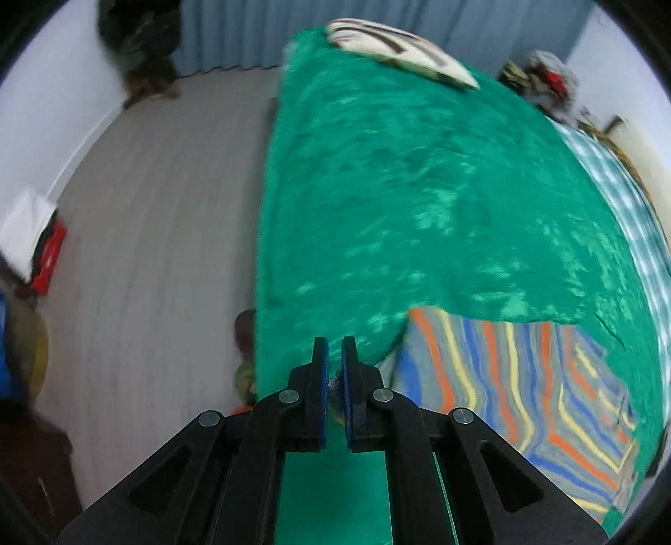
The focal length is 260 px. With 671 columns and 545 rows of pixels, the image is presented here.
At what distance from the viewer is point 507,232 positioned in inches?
9.63

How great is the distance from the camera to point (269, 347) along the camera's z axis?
0.175 m

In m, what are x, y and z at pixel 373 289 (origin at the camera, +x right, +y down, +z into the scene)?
(0.028, 0.008, 0.180)

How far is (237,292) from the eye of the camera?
605 mm

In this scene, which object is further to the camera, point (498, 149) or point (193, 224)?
point (193, 224)

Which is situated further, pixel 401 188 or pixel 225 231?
pixel 225 231

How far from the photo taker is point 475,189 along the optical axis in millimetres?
265

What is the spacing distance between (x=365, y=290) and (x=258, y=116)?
1147 millimetres

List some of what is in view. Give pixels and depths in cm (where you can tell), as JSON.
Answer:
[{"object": "checked sheet", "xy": [629, 201]}, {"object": "floor", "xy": [147, 252], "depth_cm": 60.8}, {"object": "wide bed", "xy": [378, 189], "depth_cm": 22.4}]

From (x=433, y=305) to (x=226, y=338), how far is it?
0.501m

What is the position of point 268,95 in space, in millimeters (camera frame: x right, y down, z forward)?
(-342, -967, 1090)

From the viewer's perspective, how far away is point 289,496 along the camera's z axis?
0.121 meters

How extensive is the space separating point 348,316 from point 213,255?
1.907 feet

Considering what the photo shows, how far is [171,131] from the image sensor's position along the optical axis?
865 mm

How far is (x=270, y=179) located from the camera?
259mm

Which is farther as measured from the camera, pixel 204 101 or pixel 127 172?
pixel 204 101

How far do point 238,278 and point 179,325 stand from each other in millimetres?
193

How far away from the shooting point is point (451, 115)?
35.9cm
